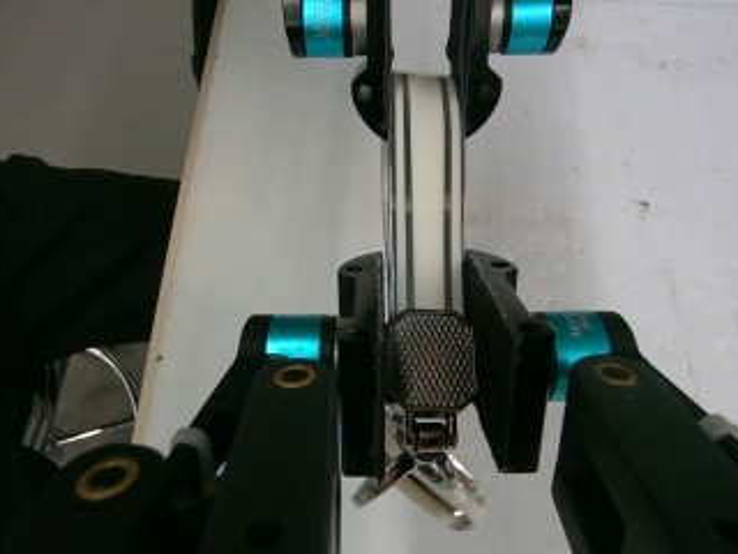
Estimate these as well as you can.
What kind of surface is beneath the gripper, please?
A white tabletop with small marks

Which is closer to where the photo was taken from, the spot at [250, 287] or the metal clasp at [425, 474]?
the metal clasp at [425, 474]

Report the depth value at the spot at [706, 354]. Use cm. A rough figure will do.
25 cm

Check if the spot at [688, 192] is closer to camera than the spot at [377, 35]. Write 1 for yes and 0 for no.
0

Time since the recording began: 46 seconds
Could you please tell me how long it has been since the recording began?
It has been 46 seconds since the recording began.

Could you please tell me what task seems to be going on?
Gripping a striped strap-like item

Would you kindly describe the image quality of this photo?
The image is somewhat soft and low in resolution, with fairly dull lighting.

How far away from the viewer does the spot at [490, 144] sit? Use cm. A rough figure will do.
30 cm

